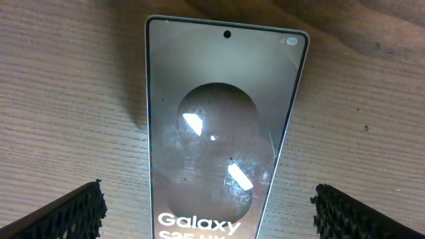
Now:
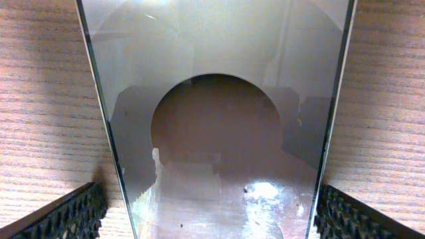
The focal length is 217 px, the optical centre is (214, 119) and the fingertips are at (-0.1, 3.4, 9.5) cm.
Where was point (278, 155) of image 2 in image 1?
[254, 138]
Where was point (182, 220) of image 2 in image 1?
[186, 176]
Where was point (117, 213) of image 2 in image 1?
[138, 169]
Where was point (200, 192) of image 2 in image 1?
[201, 156]
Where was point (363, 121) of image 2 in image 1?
[310, 122]
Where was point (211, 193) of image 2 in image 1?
[209, 158]
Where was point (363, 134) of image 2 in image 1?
[309, 130]
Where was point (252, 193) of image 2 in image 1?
[235, 160]
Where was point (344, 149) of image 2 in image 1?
[296, 139]
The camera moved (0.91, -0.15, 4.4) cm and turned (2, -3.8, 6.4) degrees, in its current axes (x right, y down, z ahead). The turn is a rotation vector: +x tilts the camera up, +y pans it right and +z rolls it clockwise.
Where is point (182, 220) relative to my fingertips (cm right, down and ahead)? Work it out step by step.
Match in image 1: (186, 176)
Lens distortion: small
With the camera's turn undone = (186, 176) rotated by (-2, 3.8, -6.4) degrees = (207, 186)
Parallax in y = 186 - 220 = -34 px
Pixels from centre = 186 - 119 = 67 px
Depth = (focal length · move down - pixels from centre · move ahead) / parallax = (217 · (-0.15) - 67 · 4.4) / (-34) = (-32.55 - 294.8) / (-34) = -327.35 / (-34) = 9.6 cm
Right of the camera = (x - centre x) · depth / focal length = (182 - 214) · 9.6 / 217 = -1.4 cm
Down from the camera = (y - centre y) · depth / focal length = (220 - 119) · 9.6 / 217 = 4.5 cm
Offset = (right, down, depth) - fingertips = (-1.4, 4.5, 9.6) - (-0.1, 3.4, 9.5) = (-1.3, 1.1, 0.1) cm
Between the fingers? maybe
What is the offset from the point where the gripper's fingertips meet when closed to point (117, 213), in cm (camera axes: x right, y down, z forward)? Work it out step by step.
Match in image 1: (138, 169)
Lens distortion: small
With the camera's turn undone = (138, 169) rotated by (-2, 3.8, -6.4) degrees = (160, 183)
Parallax in x = 160 - 117 = 43 px
Pixels from centre = 160 - 214 = -54 px
Depth = (focal length · move right - pixels from centre · move ahead) / parallax = (217 · 0.91 - (-54) · 4.4) / 43 = (197.47 - (-237.6)) / 43 = 435.07 / 43 = 10.1 cm
Right of the camera = (x - centre x) · depth / focal length = (117 - 214) · 10.1 / 217 = -4.5 cm
Down from the camera = (y - centre y) · depth / focal length = (213 - 119) · 10.1 / 217 = 4.4 cm
Offset = (right, down, depth) - fingertips = (-4.5, 4.4, 10.1) - (-0.1, 3.4, 9.5) = (-4.4, 1.0, 0.6) cm
Between the fingers? maybe
